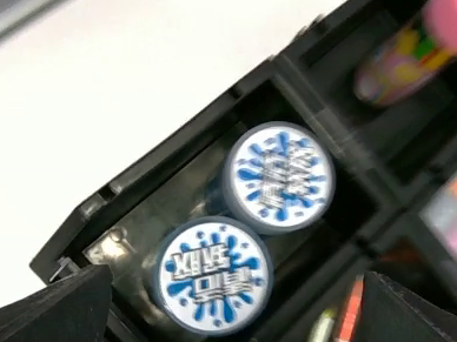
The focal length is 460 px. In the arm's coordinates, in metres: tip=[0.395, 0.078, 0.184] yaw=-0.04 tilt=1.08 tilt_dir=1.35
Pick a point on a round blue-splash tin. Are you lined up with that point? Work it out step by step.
Round blue-splash tin: at (213, 266)
Going straight down, the gripper lands at: (181, 289)
Offset right in the image ≈ 0.017 m
Offset up in the image ≈ 0.013 m
Image right, in the arm's axes = (cos(yaw), sin(yaw)) = (cos(-0.04), sin(-0.04)) = (0.999, -0.040)
Image up, in the arm's axes = (-sin(yaw), cos(yaw)) = (0.040, 0.999)
Move = offset right × image right + offset up × image up = 0.017 × (0.999, -0.040) + 0.013 × (0.040, 0.999) = (0.018, 0.012) m
New position = tip + move = (0.395, 0.078) + (0.018, 0.012) = (0.413, 0.090) m
Length of the move = √(0.018² + 0.012²) = 0.022 m
Lined up (within 0.02 m)? 0.022 ≥ 0.02, so no
